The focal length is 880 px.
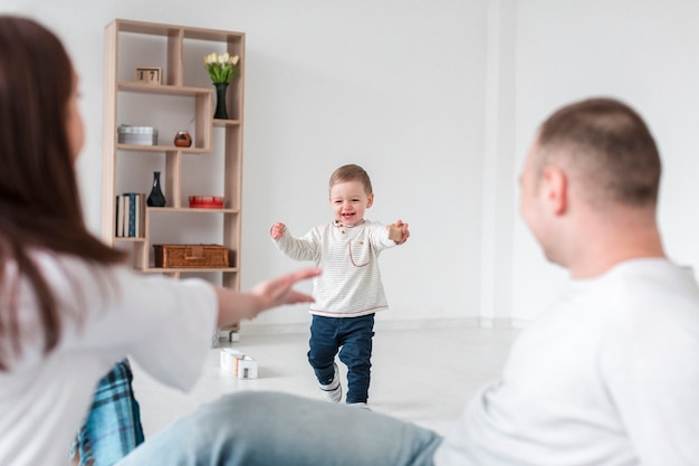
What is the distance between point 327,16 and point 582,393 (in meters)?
5.08

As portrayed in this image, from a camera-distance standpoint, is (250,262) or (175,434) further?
(250,262)

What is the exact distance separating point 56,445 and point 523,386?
558 mm

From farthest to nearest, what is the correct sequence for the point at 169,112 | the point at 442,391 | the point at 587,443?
the point at 169,112 > the point at 442,391 > the point at 587,443

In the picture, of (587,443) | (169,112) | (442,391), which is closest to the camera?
(587,443)

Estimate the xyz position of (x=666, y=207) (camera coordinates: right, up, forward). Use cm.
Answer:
(186, 15, 514)

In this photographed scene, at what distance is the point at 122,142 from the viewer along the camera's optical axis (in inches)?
202

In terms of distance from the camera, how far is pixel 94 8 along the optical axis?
17.1 feet

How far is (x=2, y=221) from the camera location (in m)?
0.94

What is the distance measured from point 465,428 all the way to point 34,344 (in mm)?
562

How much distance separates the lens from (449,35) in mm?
6176

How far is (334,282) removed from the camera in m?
3.51

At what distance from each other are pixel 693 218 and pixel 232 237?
2.70 meters

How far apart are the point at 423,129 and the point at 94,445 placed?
4770 millimetres

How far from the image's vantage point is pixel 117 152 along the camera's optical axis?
531 cm

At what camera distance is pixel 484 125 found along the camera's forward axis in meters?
6.31

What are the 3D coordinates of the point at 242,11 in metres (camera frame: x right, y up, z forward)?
(-0.68, 1.40, 5.55)

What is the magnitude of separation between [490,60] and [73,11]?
9.41ft

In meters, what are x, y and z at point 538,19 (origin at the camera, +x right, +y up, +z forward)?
(1.30, 1.47, 6.03)

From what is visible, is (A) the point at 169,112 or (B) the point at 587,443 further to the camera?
(A) the point at 169,112

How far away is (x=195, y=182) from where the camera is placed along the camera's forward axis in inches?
216

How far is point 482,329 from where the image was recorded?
6.18 meters

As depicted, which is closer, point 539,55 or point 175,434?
point 175,434
